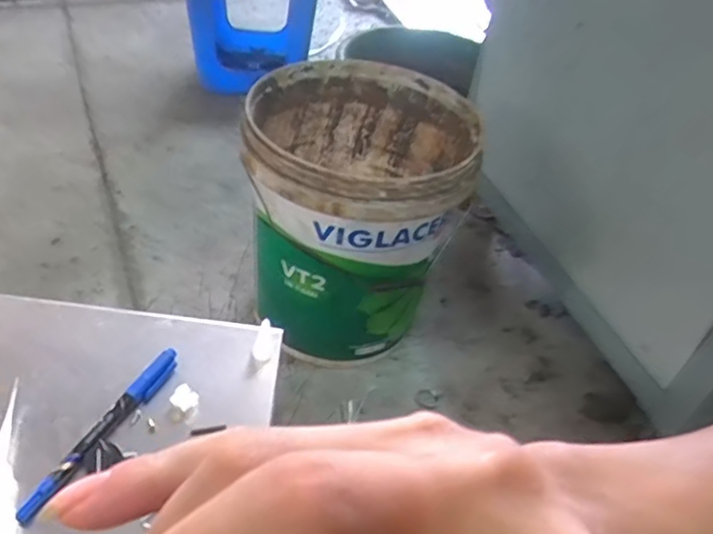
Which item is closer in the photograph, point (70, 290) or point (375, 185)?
point (375, 185)

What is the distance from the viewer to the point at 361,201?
2.234 ft

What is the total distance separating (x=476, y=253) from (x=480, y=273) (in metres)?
0.05

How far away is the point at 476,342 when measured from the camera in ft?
3.31

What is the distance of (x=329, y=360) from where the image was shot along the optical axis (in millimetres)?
911

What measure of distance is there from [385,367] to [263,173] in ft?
1.22

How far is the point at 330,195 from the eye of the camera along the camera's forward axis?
2.240ft

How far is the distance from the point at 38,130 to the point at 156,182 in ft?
1.08

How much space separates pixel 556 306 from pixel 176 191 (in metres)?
0.74

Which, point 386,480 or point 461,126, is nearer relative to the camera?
point 386,480

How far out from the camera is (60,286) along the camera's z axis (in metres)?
0.97

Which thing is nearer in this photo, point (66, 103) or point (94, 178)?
point (94, 178)

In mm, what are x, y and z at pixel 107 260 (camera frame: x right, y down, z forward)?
(-426, -12, 1019)

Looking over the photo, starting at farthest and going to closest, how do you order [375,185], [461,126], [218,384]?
1. [461,126]
2. [375,185]
3. [218,384]

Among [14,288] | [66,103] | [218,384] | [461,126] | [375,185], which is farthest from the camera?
[66,103]

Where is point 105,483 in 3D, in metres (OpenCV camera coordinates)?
(-0.056, 0.048, 0.133)

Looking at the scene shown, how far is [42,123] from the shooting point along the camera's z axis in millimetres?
1315

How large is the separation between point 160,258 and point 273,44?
2.912 ft

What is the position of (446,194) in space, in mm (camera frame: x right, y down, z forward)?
(103, -84, 721)

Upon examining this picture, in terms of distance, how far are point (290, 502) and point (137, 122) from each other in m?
1.40

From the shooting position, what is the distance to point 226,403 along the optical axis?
43.6 cm

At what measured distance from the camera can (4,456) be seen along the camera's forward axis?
34.9cm

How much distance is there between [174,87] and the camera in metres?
1.49
